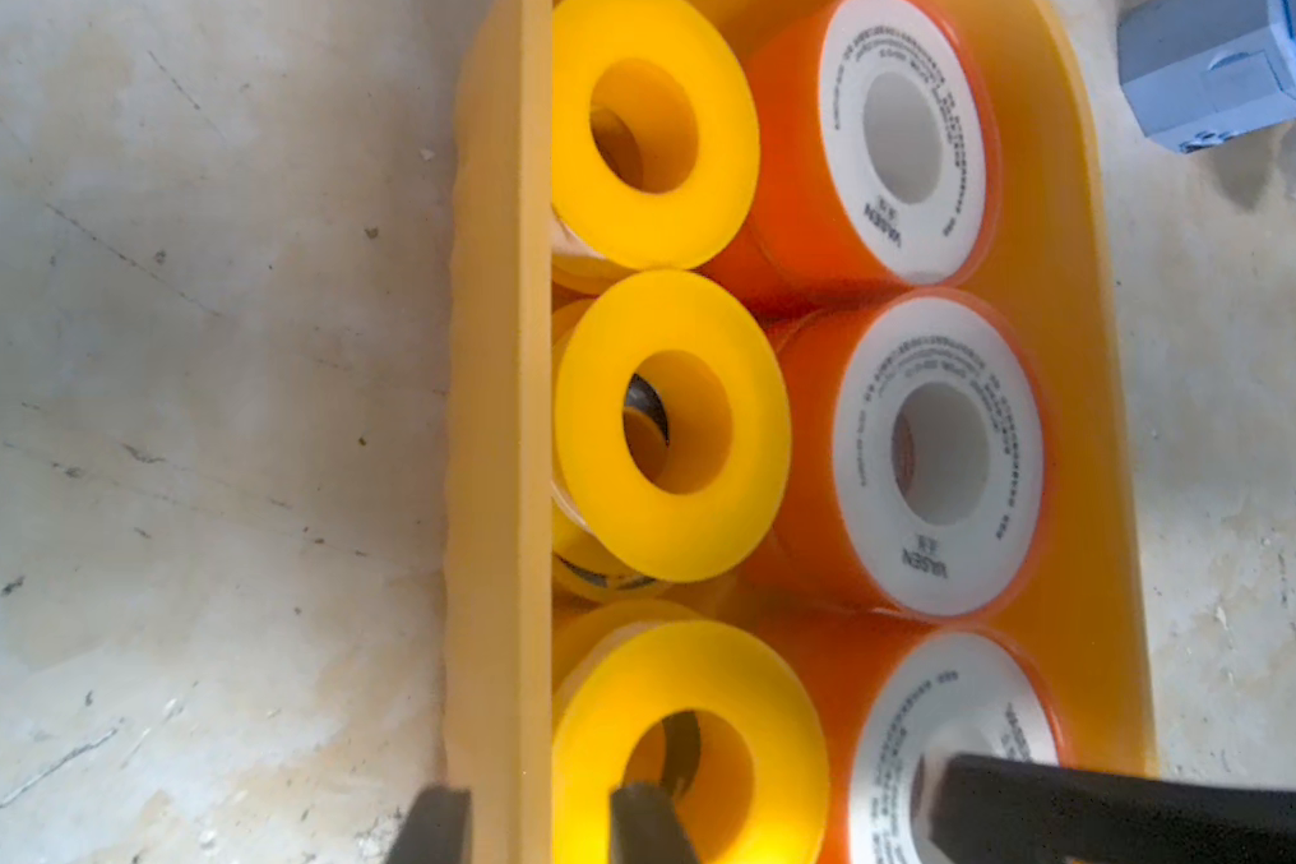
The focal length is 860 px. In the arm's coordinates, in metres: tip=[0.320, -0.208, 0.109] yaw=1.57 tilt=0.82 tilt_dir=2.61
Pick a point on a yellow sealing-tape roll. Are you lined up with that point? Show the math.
Yellow sealing-tape roll: at (656, 143)
Where the gripper would land if lowered straight down: (557, 824)
Offset right in the picture ≈ 0.054 m
Offset up in the picture ≈ 0.109 m
Picture right, in the arm's axes = (cos(yaw), sin(yaw)) = (cos(1.57), sin(1.57)) = (0.001, 1.000)
Picture up, in the arm's axes = (-sin(yaw), cos(yaw)) = (-1.000, 0.001)
Move = offset right × picture right + offset up × picture up = 0.054 × (0.001, 1.000) + 0.109 × (-1.000, 0.001) = (-0.109, 0.054) m
Goal = tip + move = (0.320, -0.208) + (-0.109, 0.054) = (0.211, -0.154) m
Length of the move = √((-0.109)² + 0.054²) = 0.122 m
Lined up (within 0.02 m)? 0.122 ≥ 0.02, so no
